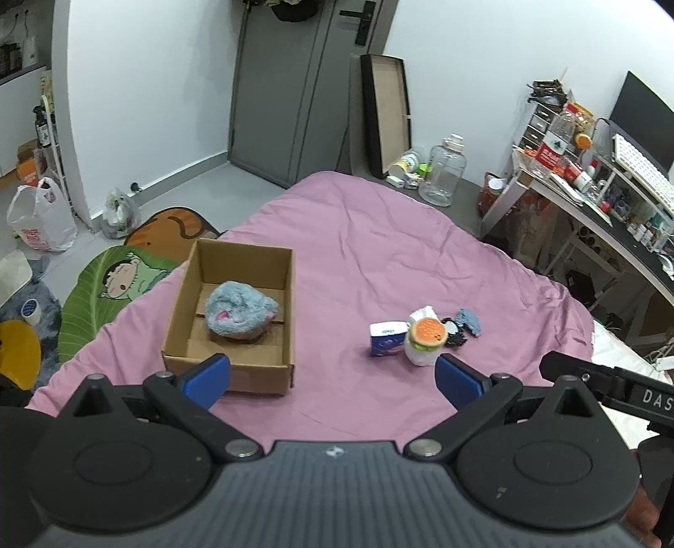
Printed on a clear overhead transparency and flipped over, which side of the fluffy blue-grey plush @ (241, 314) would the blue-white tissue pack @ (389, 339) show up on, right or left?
Left.

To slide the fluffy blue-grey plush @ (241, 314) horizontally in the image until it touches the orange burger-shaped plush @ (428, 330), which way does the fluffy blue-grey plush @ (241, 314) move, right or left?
Right.

